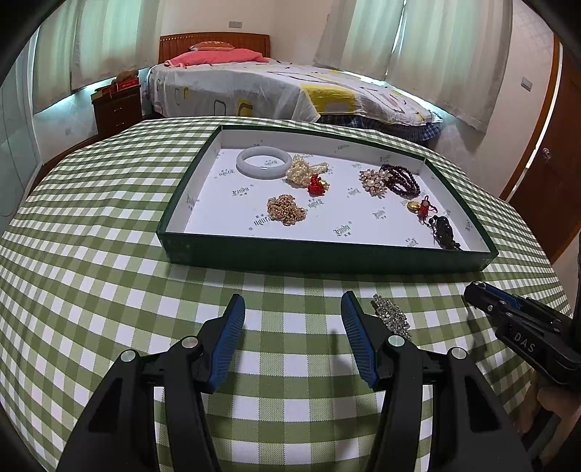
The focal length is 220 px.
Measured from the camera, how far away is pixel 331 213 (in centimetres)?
21.8

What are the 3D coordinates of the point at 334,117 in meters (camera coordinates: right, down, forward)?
(0.121, -0.370, 0.572)

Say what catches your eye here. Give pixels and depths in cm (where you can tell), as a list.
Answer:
- bed (272, 91): 51.3 cm
- gold flower brooch (374, 180): 25.9 cm
- pale bangle (264, 162)
- red charm (316, 186): 22.8 cm
- rhinestone brooch (391, 316): 14.5 cm

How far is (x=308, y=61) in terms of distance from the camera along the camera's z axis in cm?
178.6

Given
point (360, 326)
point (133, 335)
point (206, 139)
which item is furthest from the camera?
point (206, 139)

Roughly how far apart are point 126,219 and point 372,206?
0.862 ft

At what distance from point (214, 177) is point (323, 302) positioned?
18.0 centimetres

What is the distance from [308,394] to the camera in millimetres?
108

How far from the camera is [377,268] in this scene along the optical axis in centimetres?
16.8

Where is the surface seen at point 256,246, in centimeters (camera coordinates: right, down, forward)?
(-2.3, 0.2, 13.9)

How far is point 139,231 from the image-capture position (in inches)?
6.63

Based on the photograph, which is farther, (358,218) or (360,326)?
(358,218)

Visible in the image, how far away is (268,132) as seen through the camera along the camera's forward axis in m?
0.279

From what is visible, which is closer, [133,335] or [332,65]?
[133,335]

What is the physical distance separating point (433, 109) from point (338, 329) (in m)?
1.843

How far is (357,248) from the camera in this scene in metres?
0.145

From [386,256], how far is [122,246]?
0.220 meters

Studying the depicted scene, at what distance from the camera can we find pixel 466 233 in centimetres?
22.8
